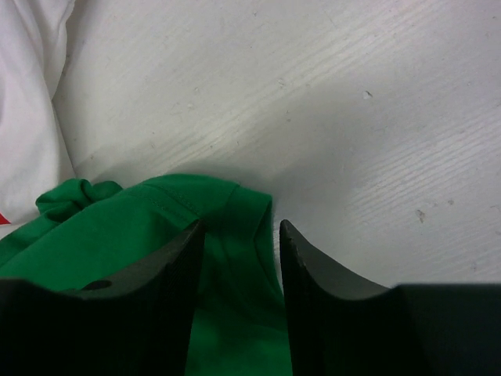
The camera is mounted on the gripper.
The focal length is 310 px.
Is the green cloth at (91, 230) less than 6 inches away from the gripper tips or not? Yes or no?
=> Yes.
